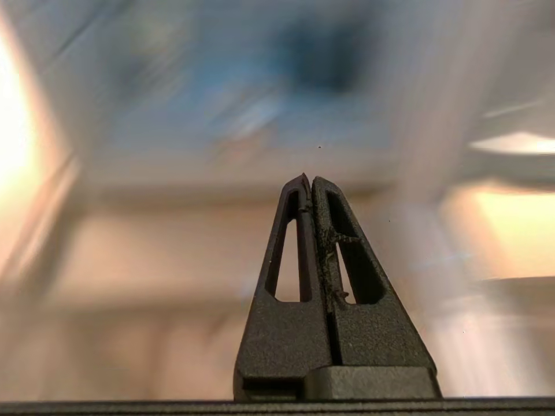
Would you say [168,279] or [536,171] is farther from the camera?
[536,171]

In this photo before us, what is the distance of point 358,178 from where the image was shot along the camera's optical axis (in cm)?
41.4

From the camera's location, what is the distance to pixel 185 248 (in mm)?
376

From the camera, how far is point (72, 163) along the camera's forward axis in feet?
1.20

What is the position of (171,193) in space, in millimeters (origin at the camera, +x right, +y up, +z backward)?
(-116, 16, -407)

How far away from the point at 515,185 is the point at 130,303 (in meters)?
0.47

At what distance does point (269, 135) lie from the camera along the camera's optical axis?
42.0cm

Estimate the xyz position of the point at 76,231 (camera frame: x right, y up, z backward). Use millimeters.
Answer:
(-206, -24, -379)

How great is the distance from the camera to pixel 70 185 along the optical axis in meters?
0.39

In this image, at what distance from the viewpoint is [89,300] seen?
1.113 feet

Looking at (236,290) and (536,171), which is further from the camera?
(536,171)

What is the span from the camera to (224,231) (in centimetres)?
39.1

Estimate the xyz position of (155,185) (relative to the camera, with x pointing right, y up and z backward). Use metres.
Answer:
(-0.131, 0.024, -0.398)

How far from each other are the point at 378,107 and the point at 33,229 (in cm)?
37.4

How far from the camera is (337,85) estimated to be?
455 millimetres

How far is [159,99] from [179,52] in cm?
6.0

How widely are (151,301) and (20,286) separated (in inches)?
4.58

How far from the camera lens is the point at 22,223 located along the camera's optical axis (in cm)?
35.9

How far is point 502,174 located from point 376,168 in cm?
18.5
